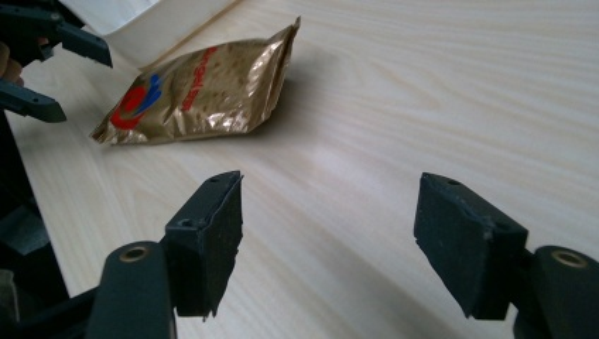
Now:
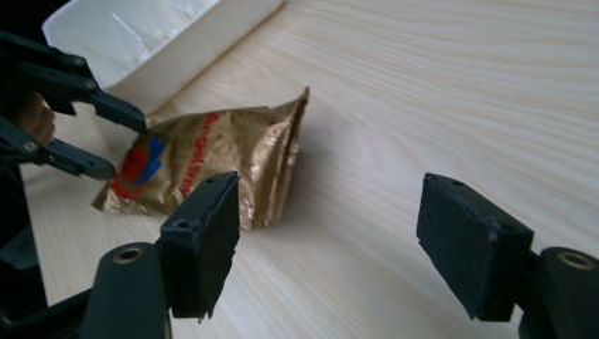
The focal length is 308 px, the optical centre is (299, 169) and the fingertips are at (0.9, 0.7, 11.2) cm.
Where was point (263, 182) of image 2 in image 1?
[259, 92]
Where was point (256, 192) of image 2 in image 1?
[253, 101]
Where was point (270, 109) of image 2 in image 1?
[265, 38]
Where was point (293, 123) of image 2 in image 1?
[285, 42]
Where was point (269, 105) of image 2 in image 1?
[263, 36]
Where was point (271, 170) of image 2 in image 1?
[267, 79]
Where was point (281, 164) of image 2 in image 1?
[276, 73]
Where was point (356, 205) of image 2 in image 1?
[342, 113]
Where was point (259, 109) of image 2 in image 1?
[254, 39]
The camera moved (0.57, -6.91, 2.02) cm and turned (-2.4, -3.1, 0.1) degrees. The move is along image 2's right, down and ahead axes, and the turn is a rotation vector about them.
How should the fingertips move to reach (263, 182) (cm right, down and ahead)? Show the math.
In image 1: (259, 92)
Lens distortion: small
Without the rotation = (259, 92) rotated by (2.4, 3.1, -0.1) degrees = (275, 79)
Parallax in y = 79 - 182 = -103 px
Pixels from centre = 79 - 169 = -90 px
Depth = (focal length * move down - pixels from centre * move ahead) / parallax = (308 * (-6.91) - (-90) * 2.02) / (-103) = (-2128.28 - (-181.8)) / (-103) = -1946.48 / (-103) = 18.9 cm
Right of the camera = (x - centre x) * depth / focal length = (263 - 299) * 18.9 / 308 = -2.2 cm
Down from the camera = (y - centre y) * depth / focal length = (182 - 169) * 18.9 / 308 = 0.8 cm
From the fingertips = (right, down, depth) - fingertips = (-2.2, 0.8, 18.9) - (0.9, 0.7, 11.2) = (-3.1, 0.1, 7.7) cm
If I closed now, would that point be between the fingertips? no
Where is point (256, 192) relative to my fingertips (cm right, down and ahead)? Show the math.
In image 1: (253, 101)
Lens distortion: small
Without the rotation = (253, 101) rotated by (2.4, 3.1, -0.1) degrees = (269, 88)
Parallax in y = 88 - 192 = -104 px
Pixels from centre = 88 - 169 = -81 px
Depth = (focal length * move down - pixels from centre * move ahead) / parallax = (308 * (-6.91) - (-81) * 2.02) / (-104) = (-2128.28 - (-163.62)) / (-104) = -1964.66 / (-104) = 18.9 cm
Right of the camera = (x - centre x) * depth / focal length = (256 - 299) * 18.9 / 308 = -2.6 cm
Down from the camera = (y - centre y) * depth / focal length = (192 - 169) * 18.9 / 308 = 1.4 cm
From the fingertips = (right, down, depth) - fingertips = (-2.6, 1.4, 18.9) - (0.9, 0.7, 11.2) = (-3.5, 0.7, 7.7) cm
If I closed now, would that point be between the fingertips? no
